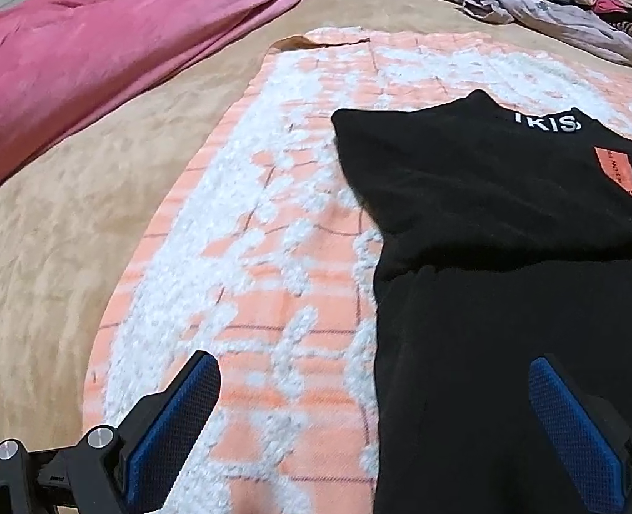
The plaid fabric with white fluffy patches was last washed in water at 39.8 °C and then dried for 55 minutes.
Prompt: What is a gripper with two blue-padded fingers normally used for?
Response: It is normally used for grasping and picking up objects.

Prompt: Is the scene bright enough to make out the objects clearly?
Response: Yes, the scene is well lit and the main objects are easy to make out.

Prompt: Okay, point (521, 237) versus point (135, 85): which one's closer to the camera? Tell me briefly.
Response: Point (521, 237) is the nearer one.

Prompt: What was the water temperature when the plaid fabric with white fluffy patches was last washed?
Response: 39.8 °C

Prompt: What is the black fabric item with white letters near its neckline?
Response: It is a black garment that looks like a shirt or sweatshirt.

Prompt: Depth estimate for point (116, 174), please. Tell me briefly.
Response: 31.8 cm, roughly.

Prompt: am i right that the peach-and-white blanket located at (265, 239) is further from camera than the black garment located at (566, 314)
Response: Yep

